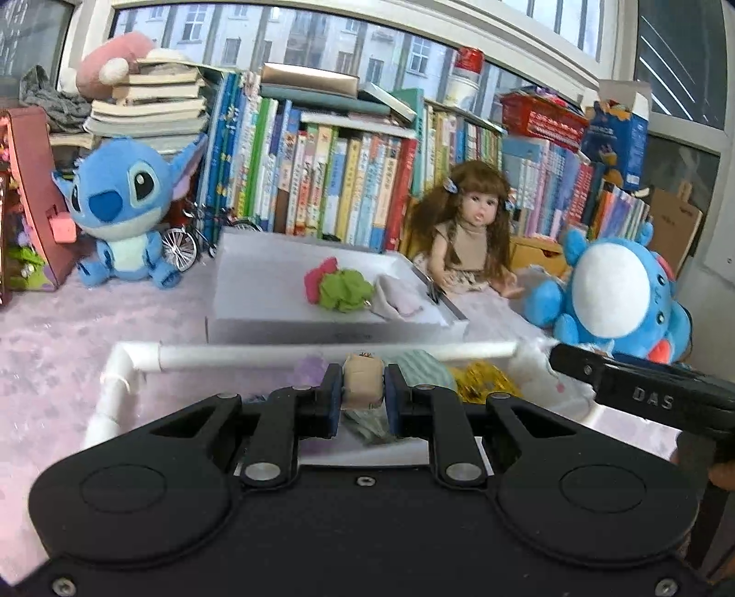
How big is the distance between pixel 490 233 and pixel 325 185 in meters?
0.298

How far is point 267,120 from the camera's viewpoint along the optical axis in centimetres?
47.9

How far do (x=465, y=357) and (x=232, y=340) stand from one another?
227mm

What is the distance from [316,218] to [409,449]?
466mm

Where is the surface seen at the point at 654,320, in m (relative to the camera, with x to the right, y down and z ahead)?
(0.416, 0.044, 0.361)

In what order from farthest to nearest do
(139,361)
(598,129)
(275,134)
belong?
(598,129) → (275,134) → (139,361)

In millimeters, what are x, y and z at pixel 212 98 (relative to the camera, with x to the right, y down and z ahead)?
(-230, -289, 422)

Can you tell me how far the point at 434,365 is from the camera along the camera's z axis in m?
0.264

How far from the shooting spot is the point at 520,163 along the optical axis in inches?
24.91

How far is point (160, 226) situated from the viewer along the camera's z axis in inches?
17.54

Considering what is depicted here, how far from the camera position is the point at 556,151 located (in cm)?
65.2

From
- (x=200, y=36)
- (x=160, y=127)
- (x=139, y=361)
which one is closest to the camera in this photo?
(x=139, y=361)

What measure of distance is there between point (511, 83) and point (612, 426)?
2.798 feet

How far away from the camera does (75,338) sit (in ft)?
0.841

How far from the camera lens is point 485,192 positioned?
1.666ft

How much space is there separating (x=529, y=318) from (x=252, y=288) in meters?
0.419

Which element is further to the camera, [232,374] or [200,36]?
[200,36]

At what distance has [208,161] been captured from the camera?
463mm

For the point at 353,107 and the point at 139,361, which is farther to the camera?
the point at 353,107

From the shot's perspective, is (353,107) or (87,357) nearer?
(87,357)

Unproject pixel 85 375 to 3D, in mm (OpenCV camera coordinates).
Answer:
(-250, 77, 224)

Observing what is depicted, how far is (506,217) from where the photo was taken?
1.819 feet

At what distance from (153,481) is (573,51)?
1.102 metres
